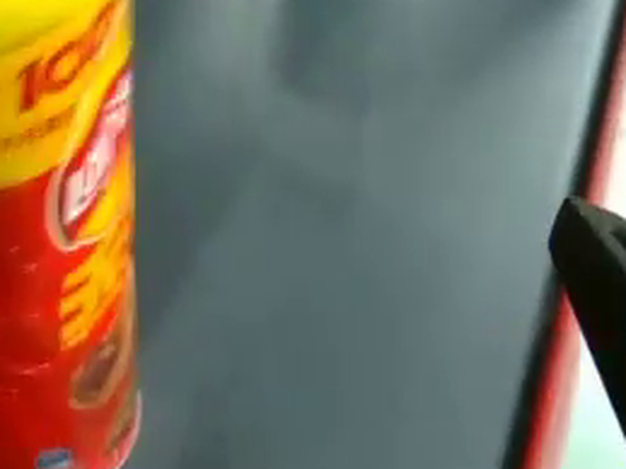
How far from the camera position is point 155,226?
0.339 meters

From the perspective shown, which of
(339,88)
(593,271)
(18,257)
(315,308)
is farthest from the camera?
(339,88)

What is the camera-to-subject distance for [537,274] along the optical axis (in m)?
0.347

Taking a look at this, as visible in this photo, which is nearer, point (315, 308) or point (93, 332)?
point (93, 332)

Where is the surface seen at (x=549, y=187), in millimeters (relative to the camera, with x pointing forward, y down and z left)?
(378, -21, -104)

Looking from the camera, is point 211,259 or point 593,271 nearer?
point 593,271

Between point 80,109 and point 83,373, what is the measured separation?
91mm

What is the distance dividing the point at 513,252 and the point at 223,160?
0.434 feet

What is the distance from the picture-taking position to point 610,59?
440mm

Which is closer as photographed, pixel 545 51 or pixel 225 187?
pixel 225 187

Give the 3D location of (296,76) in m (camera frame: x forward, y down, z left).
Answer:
(0.406, -0.079, 0.010)

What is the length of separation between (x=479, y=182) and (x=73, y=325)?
23.7 cm

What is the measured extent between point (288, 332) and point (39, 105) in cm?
20.2

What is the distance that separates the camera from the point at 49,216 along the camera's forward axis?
148 millimetres

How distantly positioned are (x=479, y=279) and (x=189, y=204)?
12.6 cm

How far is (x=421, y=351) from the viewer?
317 millimetres

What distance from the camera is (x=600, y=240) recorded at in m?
0.117

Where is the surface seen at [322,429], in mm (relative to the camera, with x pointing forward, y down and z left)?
(293, 71, -3)

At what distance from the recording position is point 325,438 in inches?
11.43

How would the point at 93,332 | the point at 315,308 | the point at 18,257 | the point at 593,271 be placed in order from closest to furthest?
the point at 593,271 → the point at 18,257 → the point at 93,332 → the point at 315,308

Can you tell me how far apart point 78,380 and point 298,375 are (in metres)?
0.117

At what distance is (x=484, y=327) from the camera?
32.8 cm

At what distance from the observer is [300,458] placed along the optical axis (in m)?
0.285
